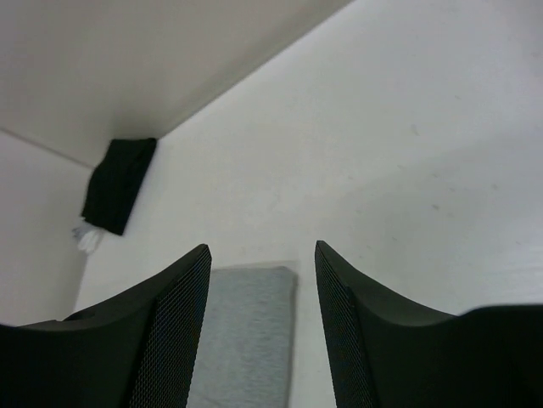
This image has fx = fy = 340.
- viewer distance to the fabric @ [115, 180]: 70.2 centimeters
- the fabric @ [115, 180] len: 20.1 centimeters
